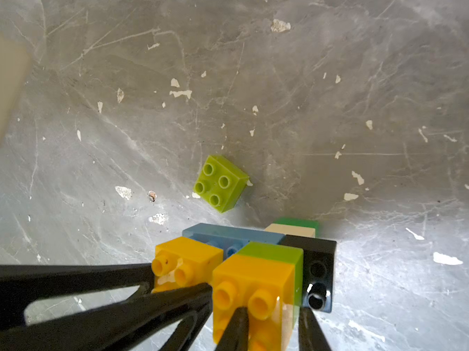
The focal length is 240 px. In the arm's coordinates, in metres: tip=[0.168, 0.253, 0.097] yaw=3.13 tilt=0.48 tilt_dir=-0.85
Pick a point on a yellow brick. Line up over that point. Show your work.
Yellow brick: at (253, 282)
Where the gripper would land: (271, 319)
Gap right in the picture ≈ -0.005 m
Gap up in the picture ≈ 0.016 m
Picture right, in the arm's axes = (cos(yaw), sin(yaw)) = (cos(3.13), sin(3.13)) = (-1.000, 0.012)
Picture up, in the arm's axes = (-sin(yaw), cos(yaw)) = (-0.012, -1.000)
Move = gap right × picture right + gap up × picture up = -0.005 × (-1.000, 0.012) + 0.016 × (-0.012, -1.000) = (0.005, -0.016) m
Target = tip + move = (0.168, 0.253) + (0.005, -0.016) = (0.173, 0.237) m
Distance to move = √(0.005² + (-0.016)²) = 0.017 m
Already lined up (within 0.02 m)? 0.017 < 0.02, so yes
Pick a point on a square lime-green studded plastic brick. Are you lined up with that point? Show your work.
Square lime-green studded plastic brick: at (221, 183)
Where the gripper would land: (271, 319)
Gap right in the picture ≈ -0.065 m
Gap up in the picture ≈ 0.042 m
Picture right, in the arm's axes = (cos(yaw), sin(yaw)) = (cos(3.13), sin(3.13)) = (-1.000, 0.012)
Picture up, in the arm's axes = (-sin(yaw), cos(yaw)) = (-0.012, -1.000)
Move = gap right × picture right + gap up × picture up = -0.065 × (-1.000, 0.012) + 0.042 × (-0.012, -1.000) = (0.064, -0.043) m
Target = tip + move = (0.168, 0.253) + (0.064, -0.043) = (0.232, 0.210) m
Distance to move = √(0.064² + (-0.043)²) = 0.077 m
Lined up (within 0.02 m)? 0.077 ≥ 0.02, so no
